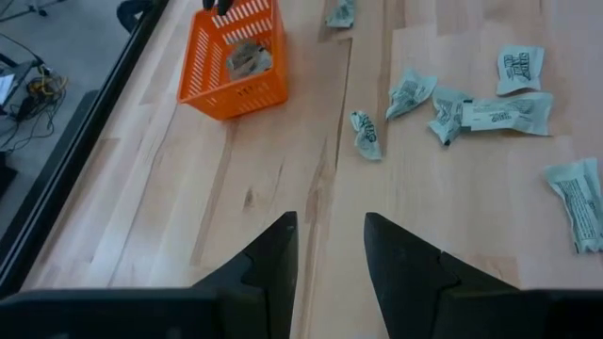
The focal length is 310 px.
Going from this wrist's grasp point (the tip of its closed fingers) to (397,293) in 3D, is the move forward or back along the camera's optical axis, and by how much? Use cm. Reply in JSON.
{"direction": "back", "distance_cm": 3.2}

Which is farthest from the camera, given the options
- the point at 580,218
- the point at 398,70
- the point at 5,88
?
the point at 5,88

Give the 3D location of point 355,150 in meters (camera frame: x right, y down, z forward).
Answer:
(0.047, -0.020, 0.277)

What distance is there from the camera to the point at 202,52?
0.37m

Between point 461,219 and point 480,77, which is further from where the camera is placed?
point 480,77

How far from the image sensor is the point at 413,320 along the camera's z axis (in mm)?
69

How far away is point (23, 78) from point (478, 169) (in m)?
3.38

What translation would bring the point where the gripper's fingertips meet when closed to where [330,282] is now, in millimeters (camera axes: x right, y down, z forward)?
(10, 65, 123)

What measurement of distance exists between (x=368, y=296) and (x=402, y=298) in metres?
0.16

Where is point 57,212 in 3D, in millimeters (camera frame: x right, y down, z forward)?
(-315, 51, 384)

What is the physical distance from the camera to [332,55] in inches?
13.45

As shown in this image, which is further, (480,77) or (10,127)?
(10,127)

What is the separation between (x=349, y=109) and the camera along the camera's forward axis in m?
0.30

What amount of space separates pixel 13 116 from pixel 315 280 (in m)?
3.25

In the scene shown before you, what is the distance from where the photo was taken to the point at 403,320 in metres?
0.07

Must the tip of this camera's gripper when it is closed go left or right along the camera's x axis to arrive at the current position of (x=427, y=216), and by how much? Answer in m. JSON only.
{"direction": "right", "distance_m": 0.082}

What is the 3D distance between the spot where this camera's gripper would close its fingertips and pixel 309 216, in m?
0.15

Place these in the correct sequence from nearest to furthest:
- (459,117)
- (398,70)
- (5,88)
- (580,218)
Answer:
(580,218) → (459,117) → (398,70) → (5,88)

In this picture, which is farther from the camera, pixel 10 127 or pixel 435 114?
pixel 10 127

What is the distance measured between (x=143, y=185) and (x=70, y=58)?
303.2 centimetres

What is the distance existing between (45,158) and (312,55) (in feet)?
7.87

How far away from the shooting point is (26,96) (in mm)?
2491

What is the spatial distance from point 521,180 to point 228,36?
0.36 meters

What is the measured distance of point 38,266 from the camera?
1.162 ft

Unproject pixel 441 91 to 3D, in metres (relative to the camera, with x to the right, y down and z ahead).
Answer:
(0.120, -0.071, 0.266)

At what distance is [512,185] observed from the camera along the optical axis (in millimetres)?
218

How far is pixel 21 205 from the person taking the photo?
186.6 centimetres
